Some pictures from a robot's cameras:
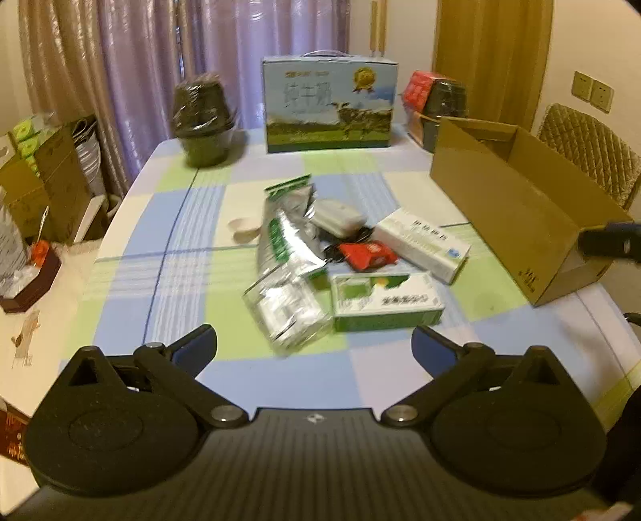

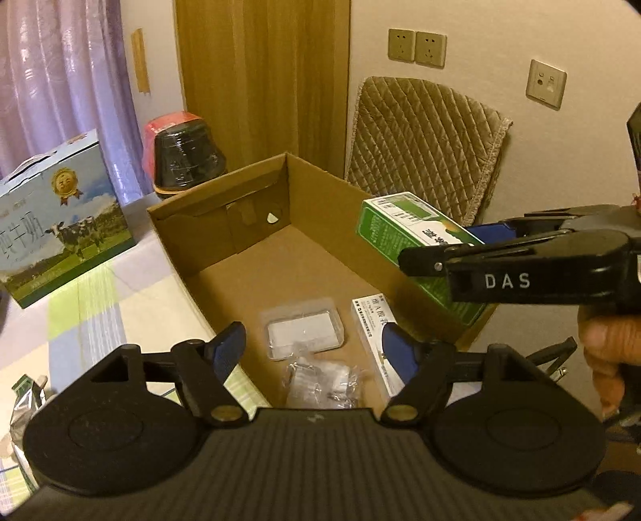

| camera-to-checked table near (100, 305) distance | 35.8 cm |
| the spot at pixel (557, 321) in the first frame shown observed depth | 29.2 cm |
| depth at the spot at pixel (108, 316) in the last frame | 34.7 cm |
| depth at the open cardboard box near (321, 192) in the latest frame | 38.6 cm |
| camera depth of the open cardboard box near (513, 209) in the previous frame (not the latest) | 33.0 cm |
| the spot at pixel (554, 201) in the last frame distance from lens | 51.0 cm |
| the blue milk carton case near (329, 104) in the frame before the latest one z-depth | 54.6 cm |
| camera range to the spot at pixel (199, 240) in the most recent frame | 38.2 cm |
